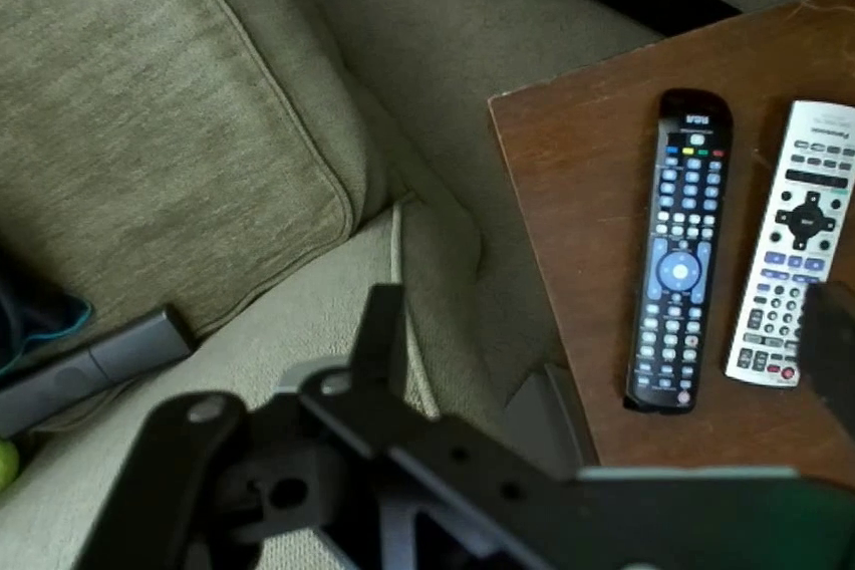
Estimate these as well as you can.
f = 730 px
Would the remote located at (827, 131) make it through a 0.03 m-wide passage? Answer yes or no. -> no
How long do you think the remote located at (827, 131) is? Tell me briefly. -> From one end to the other, the remote located at (827, 131) is roughly 0.193 m.
depth from camera for the remote located at (827, 131)
Tell me briefly. -> The remote located at (827, 131) lies at roughly 0.466 m from the camera.
